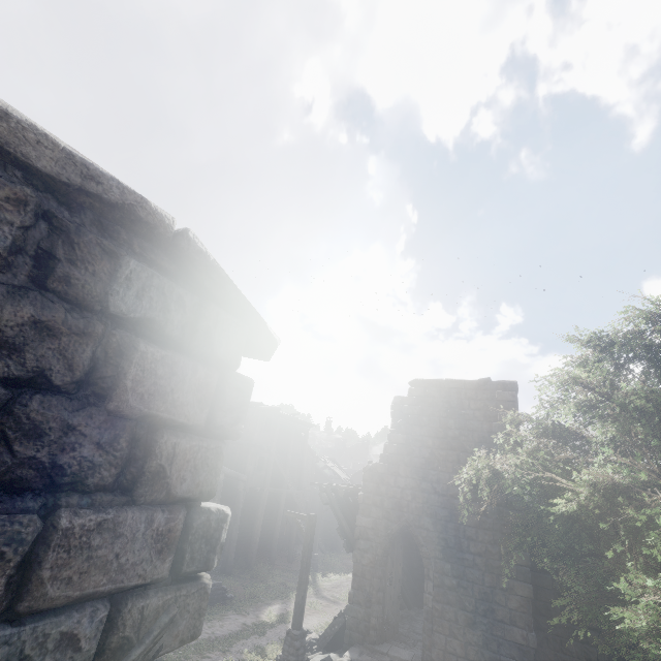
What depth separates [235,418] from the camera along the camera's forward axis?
2434mm

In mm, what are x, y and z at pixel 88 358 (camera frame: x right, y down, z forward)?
(-1214, 142, 1657)

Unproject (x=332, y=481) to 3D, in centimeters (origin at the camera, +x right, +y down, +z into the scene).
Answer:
(17, 1627, 3553)

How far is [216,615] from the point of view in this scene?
14.2m

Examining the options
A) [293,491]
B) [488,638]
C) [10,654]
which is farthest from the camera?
[293,491]

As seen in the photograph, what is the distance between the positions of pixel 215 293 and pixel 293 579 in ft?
85.9

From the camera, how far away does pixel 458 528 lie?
1197 centimetres

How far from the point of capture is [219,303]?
2.37 meters

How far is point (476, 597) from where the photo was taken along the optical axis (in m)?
11.0

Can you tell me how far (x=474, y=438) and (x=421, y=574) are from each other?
28.5 feet

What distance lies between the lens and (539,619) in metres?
11.0

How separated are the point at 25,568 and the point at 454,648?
14.2 meters

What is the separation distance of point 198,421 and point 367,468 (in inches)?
522

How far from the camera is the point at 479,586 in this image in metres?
11.1

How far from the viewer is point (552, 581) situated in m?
11.2

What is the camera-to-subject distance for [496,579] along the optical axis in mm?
10984

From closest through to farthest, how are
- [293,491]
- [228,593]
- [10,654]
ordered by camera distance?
[10,654], [228,593], [293,491]

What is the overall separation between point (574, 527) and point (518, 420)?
474cm

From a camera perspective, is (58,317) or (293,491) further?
(293,491)

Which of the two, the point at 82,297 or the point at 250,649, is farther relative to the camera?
the point at 250,649

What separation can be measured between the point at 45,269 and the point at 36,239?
5.4 inches

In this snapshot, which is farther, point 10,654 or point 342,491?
point 342,491

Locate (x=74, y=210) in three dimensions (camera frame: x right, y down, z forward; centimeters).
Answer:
(-128, -60, 165)
